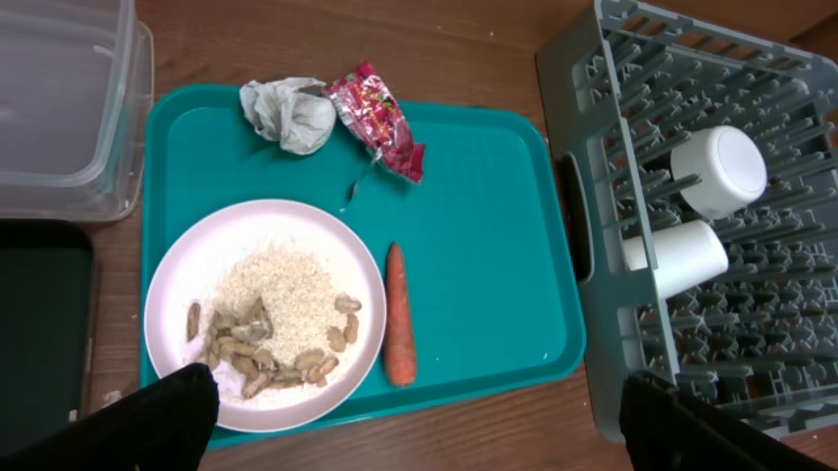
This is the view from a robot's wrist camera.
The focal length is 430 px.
### Would you need to slide right to line up with the teal tray at (473,223)? (Y/N)
Y

### Left or right: where is the white plate at (219,241) relative to the jaws?
Compared with the jaws, the white plate at (219,241) is off to the left.

### Figure out the three-component gripper-frame offset to the white tissue at (290,115). I need it in centimeters. Round it.
In the end effector's own frame, reaching the white tissue at (290,115) takes a move of 11 centimeters left, 1 centimeter up and 30 centimeters forward.

### Is the gripper going to be short of the teal tray at (473,223) even after moving 50 centimeters in the direction it points? (Y/N)
N

### how far away is the orange-brown stick at (400,347) from the camera in this shot
I need it in centimeters. Round it.
The image puts the orange-brown stick at (400,347) at a depth of 37 centimeters.

### How far forward until the jaws are level with the white plate at (219,241) in centimeters? Round it.
To be level with the white plate at (219,241), the gripper must still advance 24 centimeters.

